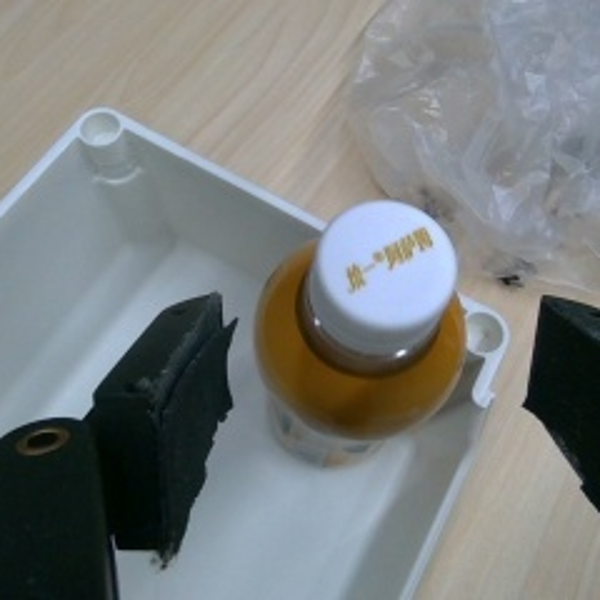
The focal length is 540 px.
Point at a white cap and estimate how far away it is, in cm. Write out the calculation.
Position in the image: (381, 281)
Edges: (347, 345), (415, 208)
Size in the image = √((415 − 347)² + (345 − 208)²) = 153 px
Physical size ≈ 3.2 cm
Distance from the camera = focal length × physical size / size in the image = 540 × 3.2 / 153 = 11.3 cm
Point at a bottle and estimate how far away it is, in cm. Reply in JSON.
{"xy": [361, 316], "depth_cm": 10.7}
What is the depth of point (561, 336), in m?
0.09
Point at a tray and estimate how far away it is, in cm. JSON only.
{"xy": [128, 231], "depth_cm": 27.6}
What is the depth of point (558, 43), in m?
0.25
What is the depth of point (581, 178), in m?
0.26
